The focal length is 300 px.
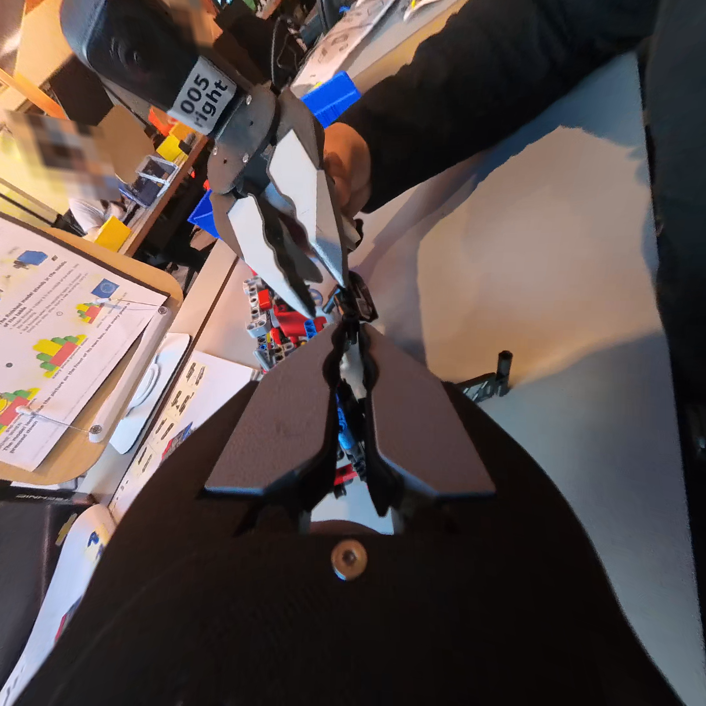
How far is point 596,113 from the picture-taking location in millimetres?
254

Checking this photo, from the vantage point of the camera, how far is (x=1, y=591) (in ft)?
1.267

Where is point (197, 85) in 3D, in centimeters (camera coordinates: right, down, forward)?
(-9.2, -15.9, 17.6)

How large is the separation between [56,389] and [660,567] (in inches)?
23.63

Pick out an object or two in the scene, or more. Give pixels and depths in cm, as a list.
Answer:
- board [57,336]: 41.7 cm
- booklet [183,401]: 44.6 cm
- black beam assembly [492,378]: 17.5 cm

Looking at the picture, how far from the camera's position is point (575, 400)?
0.564 ft

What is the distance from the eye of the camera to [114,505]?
41.5 centimetres

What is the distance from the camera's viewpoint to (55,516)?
1.389 feet

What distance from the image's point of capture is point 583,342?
0.183m

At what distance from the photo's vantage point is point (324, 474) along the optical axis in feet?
0.237

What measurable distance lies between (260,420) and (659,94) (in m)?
0.206

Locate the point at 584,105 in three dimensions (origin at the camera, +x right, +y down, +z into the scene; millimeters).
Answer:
(207, -221, 264)

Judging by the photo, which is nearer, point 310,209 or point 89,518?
point 310,209

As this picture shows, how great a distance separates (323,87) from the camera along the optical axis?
0.415 meters

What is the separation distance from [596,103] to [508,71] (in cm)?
8.5

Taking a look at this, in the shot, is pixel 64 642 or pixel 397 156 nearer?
pixel 64 642

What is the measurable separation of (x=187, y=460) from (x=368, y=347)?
6.8 cm

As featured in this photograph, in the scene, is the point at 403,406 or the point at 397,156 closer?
the point at 403,406
